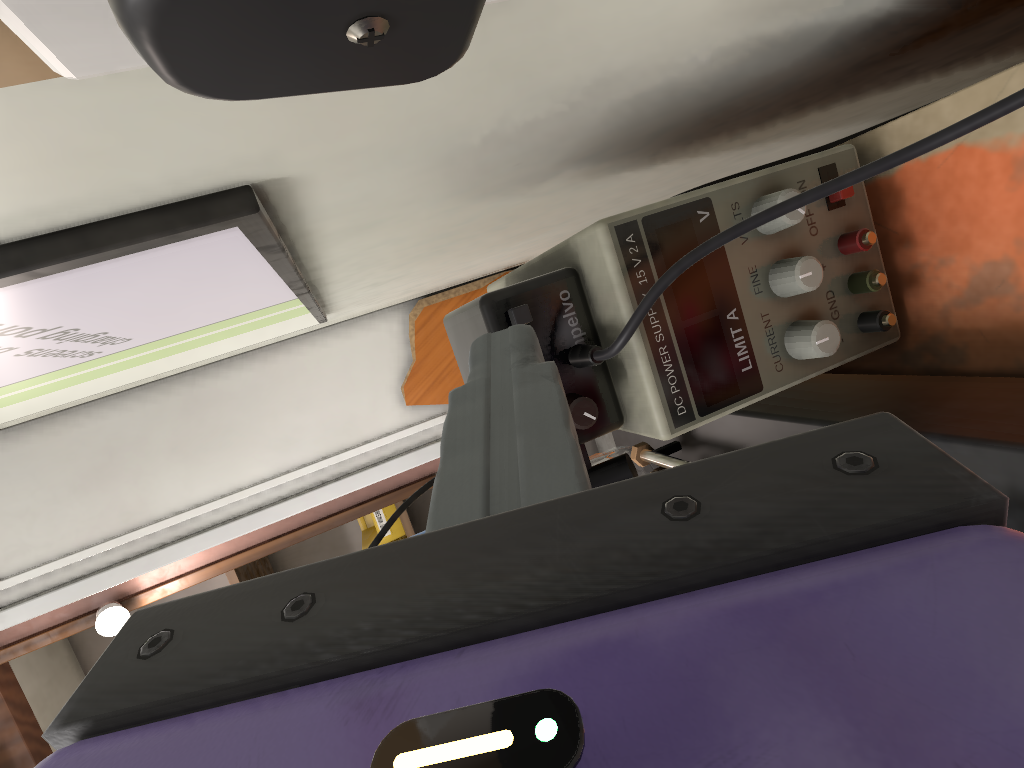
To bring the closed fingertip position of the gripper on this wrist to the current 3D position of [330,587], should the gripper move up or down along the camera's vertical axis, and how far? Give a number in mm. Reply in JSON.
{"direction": "down", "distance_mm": 34}

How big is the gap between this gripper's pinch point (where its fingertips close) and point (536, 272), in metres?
0.132

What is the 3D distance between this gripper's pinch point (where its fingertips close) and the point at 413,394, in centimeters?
90.7

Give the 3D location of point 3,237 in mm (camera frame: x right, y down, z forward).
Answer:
(-185, -53, 202)

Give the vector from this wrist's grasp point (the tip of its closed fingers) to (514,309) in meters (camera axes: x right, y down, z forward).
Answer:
(0.001, -0.024, 0.049)

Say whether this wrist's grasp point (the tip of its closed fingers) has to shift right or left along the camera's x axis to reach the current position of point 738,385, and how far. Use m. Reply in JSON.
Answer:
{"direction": "right", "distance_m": 0.100}

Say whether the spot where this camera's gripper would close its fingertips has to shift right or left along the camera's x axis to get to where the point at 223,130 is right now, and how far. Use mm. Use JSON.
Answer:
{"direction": "left", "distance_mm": 92}

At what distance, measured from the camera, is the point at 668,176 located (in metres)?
0.606

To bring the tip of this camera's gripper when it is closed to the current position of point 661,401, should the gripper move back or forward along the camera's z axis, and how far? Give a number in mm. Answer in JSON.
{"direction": "forward", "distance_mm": 48}

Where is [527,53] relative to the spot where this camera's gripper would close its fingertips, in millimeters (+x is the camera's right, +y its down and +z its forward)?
(6, -110, 10)

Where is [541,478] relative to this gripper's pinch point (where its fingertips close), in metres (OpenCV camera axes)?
(0.006, 0.024, -0.087)

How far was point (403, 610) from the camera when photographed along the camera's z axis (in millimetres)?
66

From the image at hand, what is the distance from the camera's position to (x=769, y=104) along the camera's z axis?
41.4 cm

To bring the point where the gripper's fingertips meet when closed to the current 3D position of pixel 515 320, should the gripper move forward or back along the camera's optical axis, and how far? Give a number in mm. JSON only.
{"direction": "forward", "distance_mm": 50}

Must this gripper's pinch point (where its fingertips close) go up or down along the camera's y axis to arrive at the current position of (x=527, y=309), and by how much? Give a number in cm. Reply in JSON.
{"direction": "up", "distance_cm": 2.4}

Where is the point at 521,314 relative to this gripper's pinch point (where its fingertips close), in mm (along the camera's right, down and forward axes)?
(4, -22, 50)

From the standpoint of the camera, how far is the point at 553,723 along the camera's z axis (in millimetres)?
47
